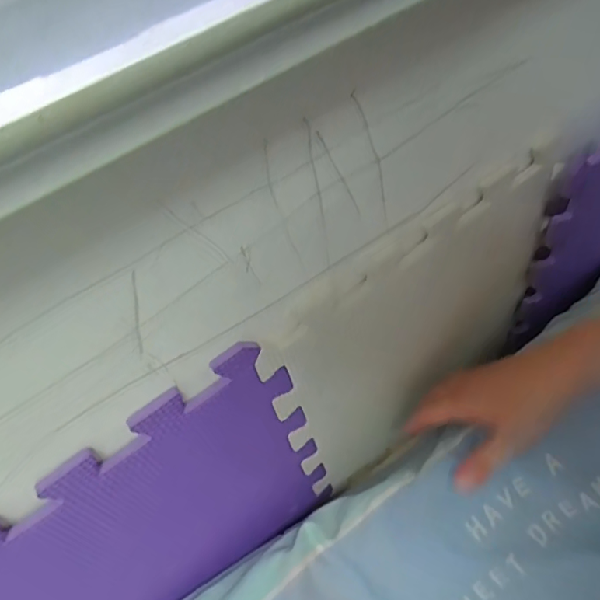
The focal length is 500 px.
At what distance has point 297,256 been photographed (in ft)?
1.006

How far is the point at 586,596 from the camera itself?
397mm

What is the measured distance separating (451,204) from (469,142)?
56 mm

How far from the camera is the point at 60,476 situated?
11.14 inches

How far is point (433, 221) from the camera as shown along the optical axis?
36.8 cm

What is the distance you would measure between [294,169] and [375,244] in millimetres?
101

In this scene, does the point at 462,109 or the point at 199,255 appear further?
the point at 462,109

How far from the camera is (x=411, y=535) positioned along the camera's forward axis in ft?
1.361

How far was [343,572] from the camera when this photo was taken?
42.2cm

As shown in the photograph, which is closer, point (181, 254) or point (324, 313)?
point (181, 254)

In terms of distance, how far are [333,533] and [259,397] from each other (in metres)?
0.167

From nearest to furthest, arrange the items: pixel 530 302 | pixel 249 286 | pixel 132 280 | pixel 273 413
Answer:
pixel 132 280
pixel 249 286
pixel 273 413
pixel 530 302

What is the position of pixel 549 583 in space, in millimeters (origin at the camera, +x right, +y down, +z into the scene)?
(201, 228, 402)

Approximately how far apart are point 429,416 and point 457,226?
0.548ft

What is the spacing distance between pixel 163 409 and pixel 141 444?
27 millimetres

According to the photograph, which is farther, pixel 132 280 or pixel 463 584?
pixel 463 584

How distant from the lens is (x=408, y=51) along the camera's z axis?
0.831 ft

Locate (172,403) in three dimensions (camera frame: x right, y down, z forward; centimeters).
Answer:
(-7.8, 6.3, 30.5)

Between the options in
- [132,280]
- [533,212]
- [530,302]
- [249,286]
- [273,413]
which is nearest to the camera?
[132,280]

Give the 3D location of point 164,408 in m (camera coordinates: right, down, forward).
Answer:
(-0.082, 0.066, 0.302)

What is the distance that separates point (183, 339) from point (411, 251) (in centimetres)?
18.1

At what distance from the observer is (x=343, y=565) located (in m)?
0.423

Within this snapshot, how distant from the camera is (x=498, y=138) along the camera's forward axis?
0.411 meters
